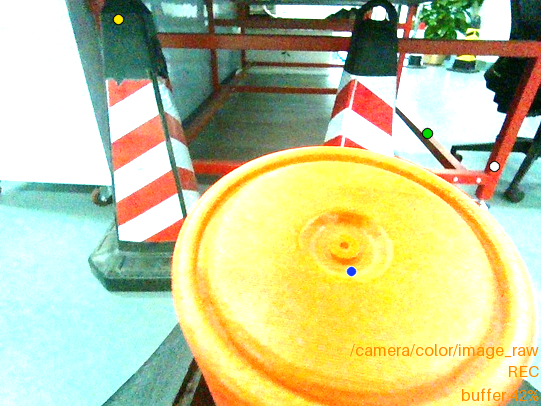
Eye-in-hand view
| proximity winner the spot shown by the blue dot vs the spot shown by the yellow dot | the spot shown by the blue dot |
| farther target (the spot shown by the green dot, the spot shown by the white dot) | the spot shown by the green dot |
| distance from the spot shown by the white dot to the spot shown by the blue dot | 1359mm |
